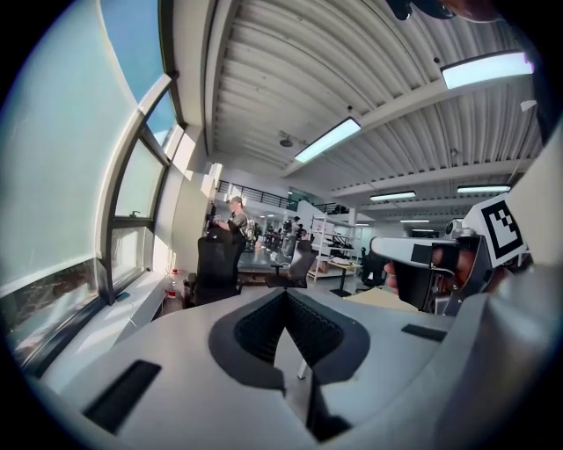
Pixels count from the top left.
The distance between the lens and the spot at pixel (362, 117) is 1.26 m.
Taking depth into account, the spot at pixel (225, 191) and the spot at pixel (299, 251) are 5.11 m apart.
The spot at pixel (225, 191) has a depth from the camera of 5.84 m.
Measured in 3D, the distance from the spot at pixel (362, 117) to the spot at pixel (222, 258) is 2.51 m.
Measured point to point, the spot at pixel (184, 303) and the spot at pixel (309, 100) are 2.92 m apart.
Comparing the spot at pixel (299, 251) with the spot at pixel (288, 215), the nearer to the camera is the spot at pixel (299, 251).
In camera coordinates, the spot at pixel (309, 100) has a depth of 1.25 m.
